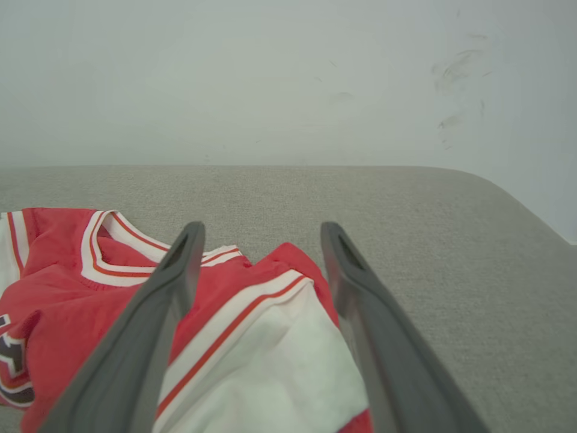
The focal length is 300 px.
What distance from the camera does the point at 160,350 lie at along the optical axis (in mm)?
68

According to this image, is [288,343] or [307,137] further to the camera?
[307,137]

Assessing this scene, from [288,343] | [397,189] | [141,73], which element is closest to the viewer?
[288,343]

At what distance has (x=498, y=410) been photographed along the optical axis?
0.182 m

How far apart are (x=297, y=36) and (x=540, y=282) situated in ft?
1.560

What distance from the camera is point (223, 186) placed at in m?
0.378

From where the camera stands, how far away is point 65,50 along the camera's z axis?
0.480 metres

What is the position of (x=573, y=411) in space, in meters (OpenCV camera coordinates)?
(0.175, 0.120, 0.184)

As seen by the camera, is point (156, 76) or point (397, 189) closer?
point (397, 189)

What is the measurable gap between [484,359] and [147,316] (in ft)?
0.752

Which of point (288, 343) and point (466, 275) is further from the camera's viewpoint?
point (466, 275)

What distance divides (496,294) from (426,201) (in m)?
0.143

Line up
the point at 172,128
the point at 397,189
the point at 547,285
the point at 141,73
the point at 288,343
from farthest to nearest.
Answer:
the point at 172,128 → the point at 141,73 → the point at 397,189 → the point at 547,285 → the point at 288,343

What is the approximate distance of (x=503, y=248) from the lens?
30.6 cm

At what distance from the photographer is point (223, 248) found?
262mm

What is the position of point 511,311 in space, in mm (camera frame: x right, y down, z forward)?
(175, 75, 243)

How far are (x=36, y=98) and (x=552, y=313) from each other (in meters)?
0.821

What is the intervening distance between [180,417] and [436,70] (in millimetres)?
620

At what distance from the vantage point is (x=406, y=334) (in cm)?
6.8

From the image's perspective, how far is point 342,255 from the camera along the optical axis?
91 millimetres

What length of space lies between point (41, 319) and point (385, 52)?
1.925 ft

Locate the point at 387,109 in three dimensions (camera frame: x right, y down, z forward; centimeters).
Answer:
(18.6, -20.2, 57.0)

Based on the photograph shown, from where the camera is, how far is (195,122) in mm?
565
